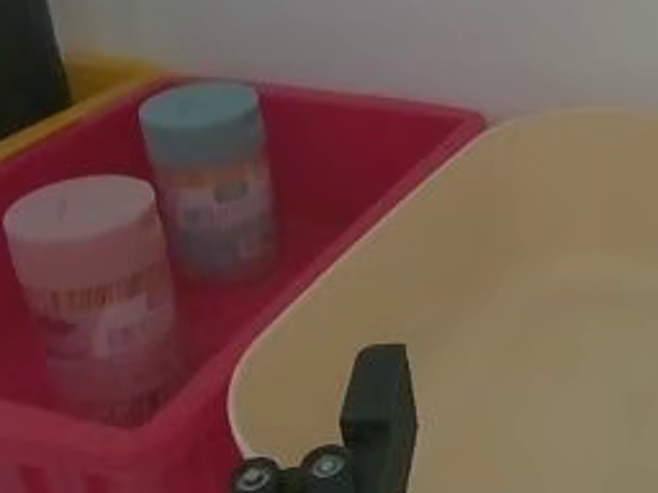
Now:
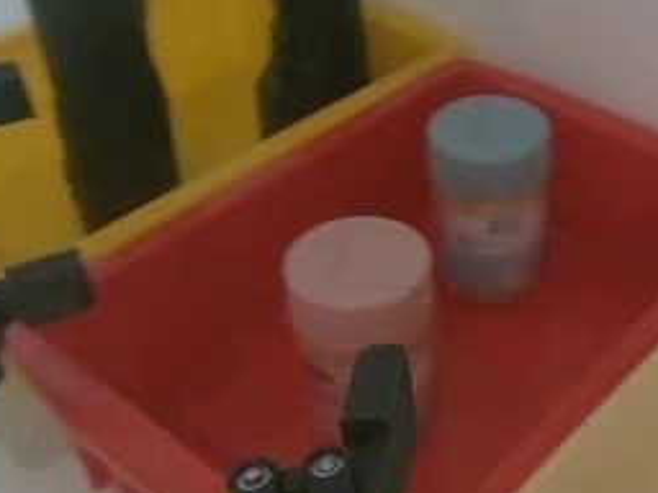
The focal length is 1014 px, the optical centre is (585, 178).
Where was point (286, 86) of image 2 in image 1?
out of view
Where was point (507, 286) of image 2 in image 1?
[245, 257]
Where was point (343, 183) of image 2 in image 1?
hidden
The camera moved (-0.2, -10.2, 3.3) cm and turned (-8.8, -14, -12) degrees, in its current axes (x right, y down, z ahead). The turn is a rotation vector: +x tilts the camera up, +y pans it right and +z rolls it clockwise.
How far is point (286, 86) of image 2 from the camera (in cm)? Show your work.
Match in image 1: out of view, so can't triangulate
Estimated depth ≈ 48.3 cm
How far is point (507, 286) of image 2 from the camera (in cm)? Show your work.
Match in image 1: (245, 257)
Lens distortion: small
Corrected for the turn = (245, 257) rotated by (8.8, 14, 12) degrees = (510, 57)
Shift in y = 57 - 286 = -229 px
Pixels from centre = 57 - 178 = -121 px
Depth = (focal length · move down - pixels from centre · move ahead) / shift = (1014 · (-10.2) - (-121) · 3.3) / (-229) = (-10342.8 - (-399.3)) / (-229) = -9943.5 / (-229) = 43.4 cm
